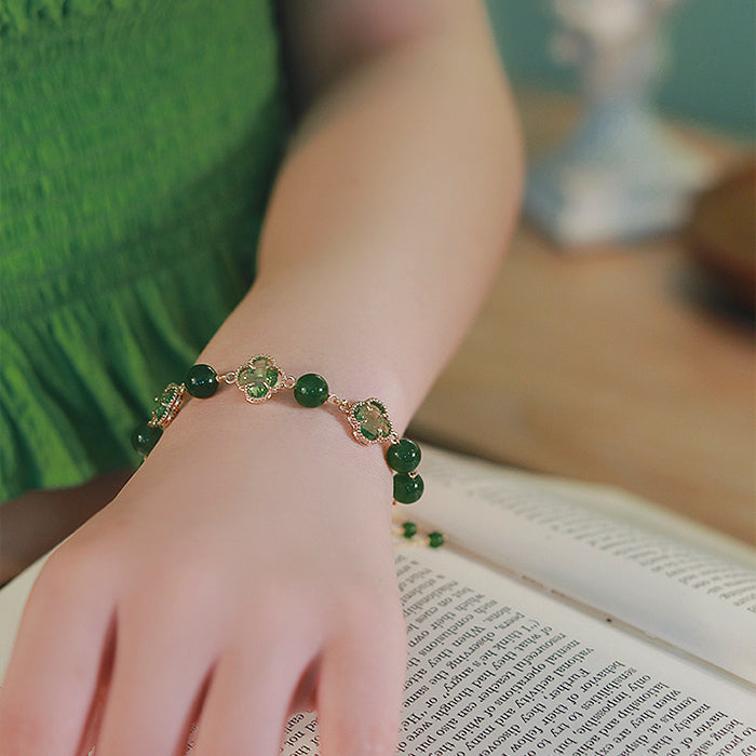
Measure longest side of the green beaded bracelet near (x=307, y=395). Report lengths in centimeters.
6.1
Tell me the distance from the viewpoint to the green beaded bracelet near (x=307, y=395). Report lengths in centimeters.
33.3
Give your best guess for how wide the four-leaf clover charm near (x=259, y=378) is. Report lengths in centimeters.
1.1
